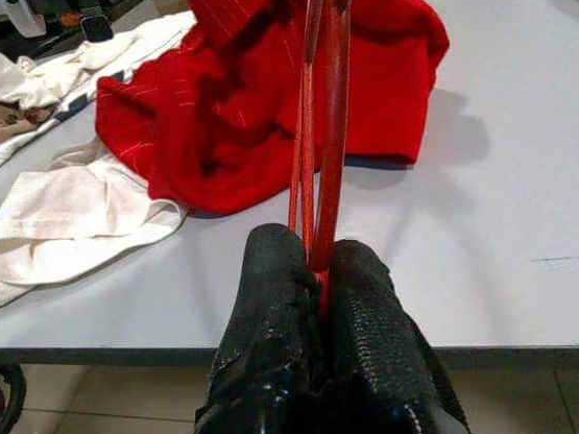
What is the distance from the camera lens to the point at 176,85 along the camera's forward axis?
247 mm

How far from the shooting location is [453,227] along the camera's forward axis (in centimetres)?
21.8

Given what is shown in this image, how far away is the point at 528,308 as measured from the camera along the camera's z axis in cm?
17.7

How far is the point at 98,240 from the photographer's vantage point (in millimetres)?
275

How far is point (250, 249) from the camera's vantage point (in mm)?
83

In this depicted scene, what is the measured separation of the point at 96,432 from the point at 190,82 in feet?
3.27

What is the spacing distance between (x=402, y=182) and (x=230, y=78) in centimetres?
12.5

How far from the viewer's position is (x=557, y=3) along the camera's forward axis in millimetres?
399

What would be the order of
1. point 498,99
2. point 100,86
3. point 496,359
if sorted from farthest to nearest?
1. point 100,86
2. point 498,99
3. point 496,359

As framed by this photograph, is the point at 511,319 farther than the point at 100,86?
No

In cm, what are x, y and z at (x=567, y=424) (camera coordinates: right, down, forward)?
(50.1, 37.4, 75.0)

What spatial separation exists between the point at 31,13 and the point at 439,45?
0.24 m

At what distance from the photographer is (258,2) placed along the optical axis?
23.4 cm

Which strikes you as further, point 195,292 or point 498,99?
point 498,99

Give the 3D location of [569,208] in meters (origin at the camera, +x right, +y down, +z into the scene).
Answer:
(0.141, -0.004, 0.210)

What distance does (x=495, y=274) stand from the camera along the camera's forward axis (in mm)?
192

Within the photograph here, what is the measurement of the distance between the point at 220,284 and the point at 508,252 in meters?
0.15
